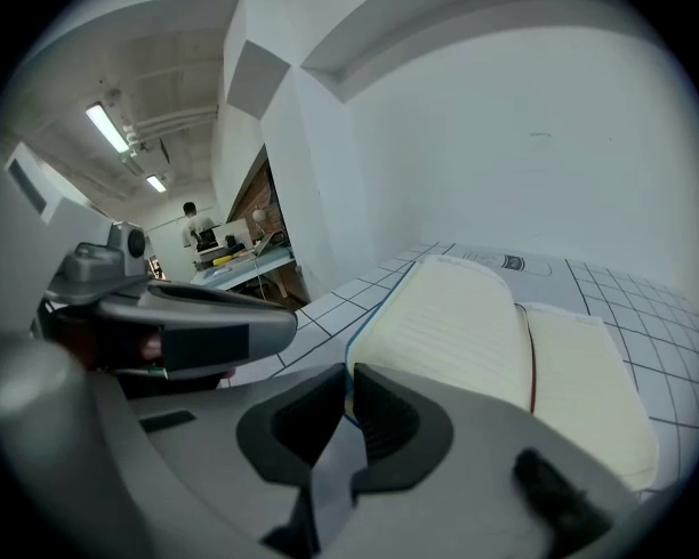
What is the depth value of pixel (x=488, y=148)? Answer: I'd say 28.6cm.
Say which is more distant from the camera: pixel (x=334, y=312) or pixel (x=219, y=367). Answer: My answer is pixel (x=334, y=312).
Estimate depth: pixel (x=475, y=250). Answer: 38.5cm or so.
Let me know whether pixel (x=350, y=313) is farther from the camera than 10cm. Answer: Yes
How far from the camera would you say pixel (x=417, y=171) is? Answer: Estimated at 44.9cm.
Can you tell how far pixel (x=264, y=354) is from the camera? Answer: About 8.3cm from the camera.
